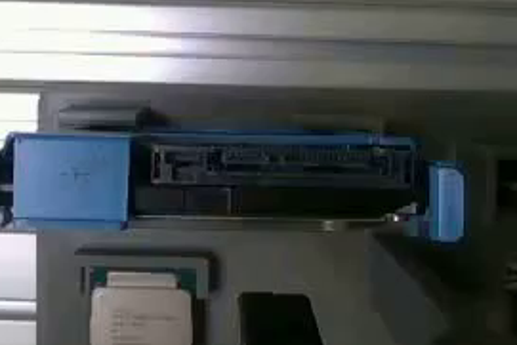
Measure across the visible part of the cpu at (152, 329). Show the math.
Physical span: about 4.3 cm
Opposite edges: (90, 329), (193, 329)
Apparent span = 193 - 90 = 103 px
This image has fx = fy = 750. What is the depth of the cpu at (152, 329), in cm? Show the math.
Depth = focal length * physical span / apparent span = 750 * 4.3 / 103 = 31.3 cm
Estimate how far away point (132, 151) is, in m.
0.172
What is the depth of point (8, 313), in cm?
33.2
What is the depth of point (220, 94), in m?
0.324
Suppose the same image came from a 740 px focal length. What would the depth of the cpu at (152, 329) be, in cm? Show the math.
Depth = focal length * physical span / apparent span = 740 * 4.3 / 103 = 30.9 cm
